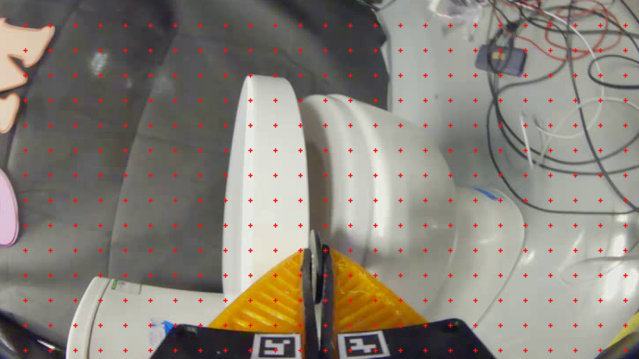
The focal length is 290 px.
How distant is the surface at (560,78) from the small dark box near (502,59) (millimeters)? Approximately 133 mm
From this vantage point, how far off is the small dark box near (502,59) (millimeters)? Approximately 406 mm
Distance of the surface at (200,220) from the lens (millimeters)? Approximately 672 mm
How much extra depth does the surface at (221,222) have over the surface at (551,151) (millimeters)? Approximately 361 mm
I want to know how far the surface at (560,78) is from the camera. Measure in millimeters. Approximately 304 mm
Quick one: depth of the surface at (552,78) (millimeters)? Approximately 318 mm
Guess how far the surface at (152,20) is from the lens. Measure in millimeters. Approximately 590 mm
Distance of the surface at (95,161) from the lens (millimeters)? Approximately 554 mm
